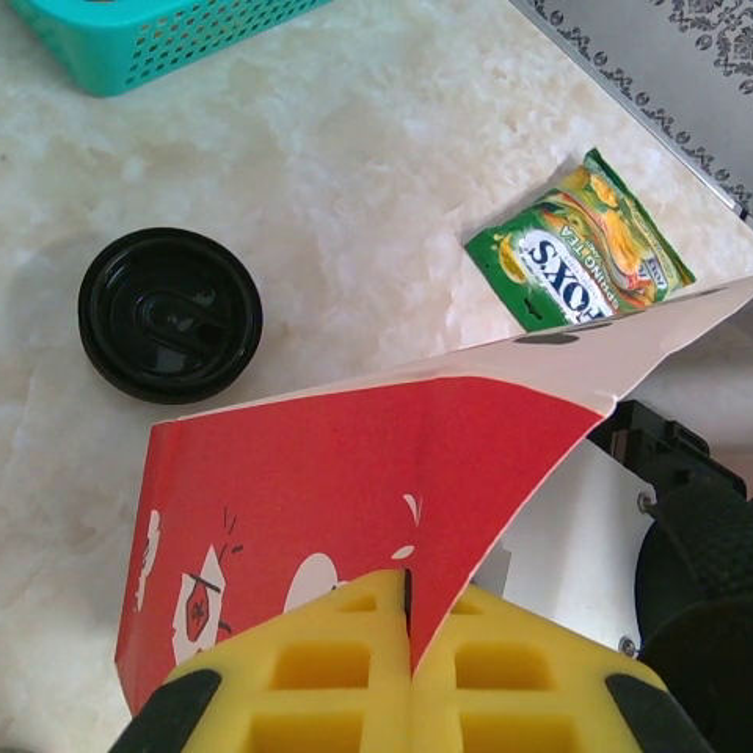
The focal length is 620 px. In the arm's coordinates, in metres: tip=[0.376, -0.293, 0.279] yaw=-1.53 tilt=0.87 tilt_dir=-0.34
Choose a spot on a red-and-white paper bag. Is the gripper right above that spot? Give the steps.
Red-and-white paper bag: at (341, 471)
Going straight down, the gripper lands at: (208, 597)
Gap right in the image ≈ -0.007 m (as if seen from straight overhead; perspective puts the point's pixel right of the landing spot)
Gap up in the image ≈ 0.023 m
Image right, in the arm's axes = (cos(yaw), sin(yaw)) = (cos(-1.53), sin(-1.53)) = (0.041, -0.999)
Image up, in the arm's axes = (-sin(yaw), cos(yaw)) = (0.999, 0.041)
Move = gap right × image right + gap up × image up = -0.007 × (0.041, -0.999) + 0.023 × (0.999, 0.041) = (0.023, 0.008) m
Target = tip + move = (0.376, -0.293) + (0.023, 0.008) = (0.399, -0.285) m
Distance to move = √(0.023² + 0.008²) = 0.024 m
Lined up (within 0.02 m)? 0.024 ≥ 0.02, so no
